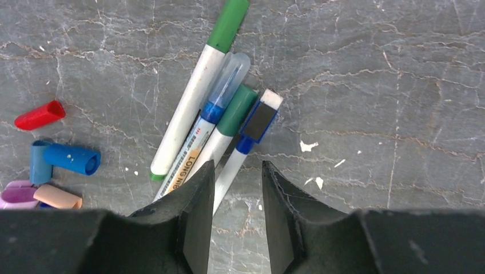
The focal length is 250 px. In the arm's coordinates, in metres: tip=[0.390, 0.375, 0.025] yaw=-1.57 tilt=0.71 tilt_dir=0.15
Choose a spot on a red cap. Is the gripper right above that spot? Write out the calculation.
Red cap: at (47, 113)
Where the gripper would land: (239, 163)
Error right in the image ≈ -0.127 m
Error up in the image ≈ 0.029 m
Image right, in the arm's axes = (cos(yaw), sin(yaw)) = (cos(-1.57), sin(-1.57)) = (0.001, -1.000)
Image up, in the arm's axes = (-sin(yaw), cos(yaw)) = (1.000, 0.001)
Move = error right × image right + error up × image up = -0.127 × (0.001, -1.000) + 0.029 × (1.000, 0.001) = (0.029, 0.127) m
Goal = tip + move = (0.390, 0.375) + (0.029, 0.127) = (0.419, 0.502) m
Length of the move = √(0.029² + 0.127²) = 0.130 m
Lined up (within 0.02 m)? 0.130 ≥ 0.02, so no
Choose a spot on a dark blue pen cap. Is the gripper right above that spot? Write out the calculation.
Dark blue pen cap: at (73, 158)
Where the gripper would land: (239, 163)
Error right in the image ≈ -0.110 m
Error up in the image ≈ 0.000 m
Image right, in the arm's axes = (cos(yaw), sin(yaw)) = (cos(-1.57), sin(-1.57)) = (0.001, -1.000)
Image up, in the arm's axes = (-sin(yaw), cos(yaw)) = (1.000, 0.001)
Move = error right × image right + error up × image up = -0.110 × (0.001, -1.000) + 0.000 × (1.000, 0.001) = (0.000, 0.110) m
Goal = tip + move = (0.390, 0.375) + (0.000, 0.110) = (0.390, 0.485) m
Length of the move = √(0.000² + 0.110²) = 0.110 m
Lined up (within 0.02 m)? 0.110 ≥ 0.02, so no
